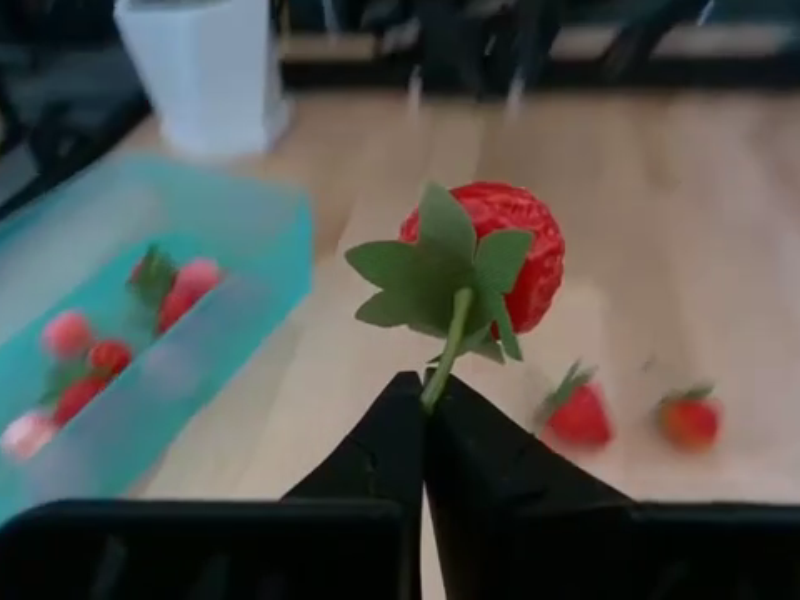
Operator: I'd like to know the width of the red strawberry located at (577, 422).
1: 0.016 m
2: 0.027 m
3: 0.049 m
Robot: 2: 0.027 m
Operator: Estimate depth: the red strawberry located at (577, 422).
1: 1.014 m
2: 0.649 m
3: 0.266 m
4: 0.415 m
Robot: 3: 0.266 m
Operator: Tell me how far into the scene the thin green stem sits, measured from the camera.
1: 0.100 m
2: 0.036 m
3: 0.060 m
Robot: 1: 0.100 m
